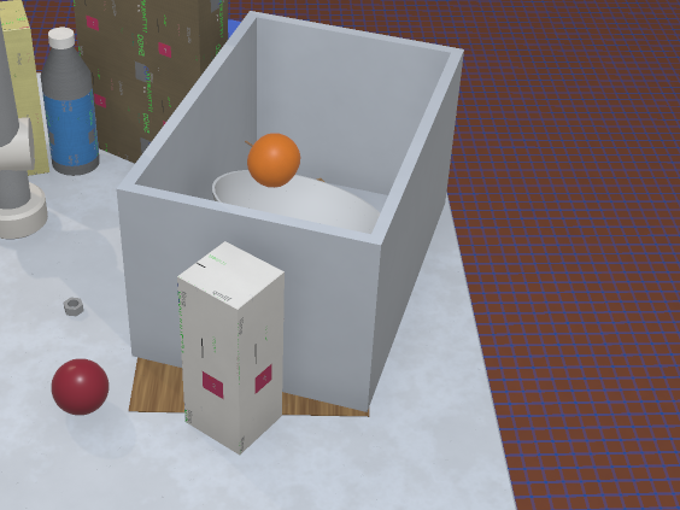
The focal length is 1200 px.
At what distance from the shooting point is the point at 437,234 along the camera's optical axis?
1465 mm

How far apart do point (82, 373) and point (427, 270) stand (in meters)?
0.436

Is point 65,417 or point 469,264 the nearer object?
point 65,417

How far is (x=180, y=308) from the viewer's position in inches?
43.61

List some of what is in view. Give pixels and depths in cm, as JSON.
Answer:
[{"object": "ball", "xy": [80, 386], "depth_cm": 117.3}, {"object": "bottle", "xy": [69, 106], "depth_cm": 146.2}, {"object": "box", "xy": [232, 345], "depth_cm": 108.7}]

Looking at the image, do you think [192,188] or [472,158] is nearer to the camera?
[192,188]

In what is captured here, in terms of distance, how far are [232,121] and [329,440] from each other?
41.7cm

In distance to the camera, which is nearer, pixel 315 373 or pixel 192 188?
pixel 315 373

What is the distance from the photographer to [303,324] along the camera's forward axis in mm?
1178

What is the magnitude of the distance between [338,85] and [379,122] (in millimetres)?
68

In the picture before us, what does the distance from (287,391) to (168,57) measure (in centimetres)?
43.6

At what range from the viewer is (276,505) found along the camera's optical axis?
3.712 ft

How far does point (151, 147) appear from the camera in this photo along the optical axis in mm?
1194

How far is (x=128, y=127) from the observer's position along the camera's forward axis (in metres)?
1.517

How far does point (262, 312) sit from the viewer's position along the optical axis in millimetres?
1094

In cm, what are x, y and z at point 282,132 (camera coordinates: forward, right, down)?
(150.2, -7.2, -15.4)

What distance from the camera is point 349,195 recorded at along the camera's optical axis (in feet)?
4.537

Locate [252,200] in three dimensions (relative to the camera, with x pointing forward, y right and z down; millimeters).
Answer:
(1368, -100, -62)
